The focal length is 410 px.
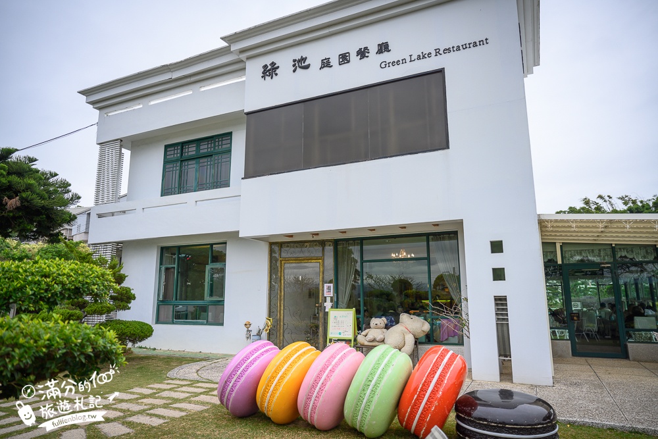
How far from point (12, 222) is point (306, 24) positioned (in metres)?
9.55

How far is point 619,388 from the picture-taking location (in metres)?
5.98

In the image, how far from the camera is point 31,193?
36.9 feet

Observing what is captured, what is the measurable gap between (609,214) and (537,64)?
4.94 metres

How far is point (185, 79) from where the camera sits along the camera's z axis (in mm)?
11305

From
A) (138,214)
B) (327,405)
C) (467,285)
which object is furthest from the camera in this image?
(138,214)

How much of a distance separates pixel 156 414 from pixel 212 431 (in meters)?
1.07

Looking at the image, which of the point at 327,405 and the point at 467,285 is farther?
the point at 467,285

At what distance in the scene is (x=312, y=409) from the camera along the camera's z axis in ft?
13.5

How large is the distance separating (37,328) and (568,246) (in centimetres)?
1017

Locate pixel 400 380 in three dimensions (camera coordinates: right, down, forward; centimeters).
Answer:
(69, 156, 398)

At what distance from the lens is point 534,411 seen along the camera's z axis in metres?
3.30

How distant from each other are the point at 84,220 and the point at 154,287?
15970 millimetres

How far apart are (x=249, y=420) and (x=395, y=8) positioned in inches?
311

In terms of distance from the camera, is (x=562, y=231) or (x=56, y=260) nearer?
(x=56, y=260)

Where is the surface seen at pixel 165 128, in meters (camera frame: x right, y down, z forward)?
(-4.59, -2.55, 11.54)

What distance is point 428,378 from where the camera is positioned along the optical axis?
381 cm

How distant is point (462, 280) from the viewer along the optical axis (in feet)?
27.0

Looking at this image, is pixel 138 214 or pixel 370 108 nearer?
pixel 370 108

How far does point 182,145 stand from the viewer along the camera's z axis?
1192 centimetres

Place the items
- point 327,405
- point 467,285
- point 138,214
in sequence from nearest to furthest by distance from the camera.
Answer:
point 327,405 → point 467,285 → point 138,214

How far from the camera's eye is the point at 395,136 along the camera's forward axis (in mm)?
8031

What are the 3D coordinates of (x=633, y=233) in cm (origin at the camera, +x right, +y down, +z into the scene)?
(612, 28, 827)
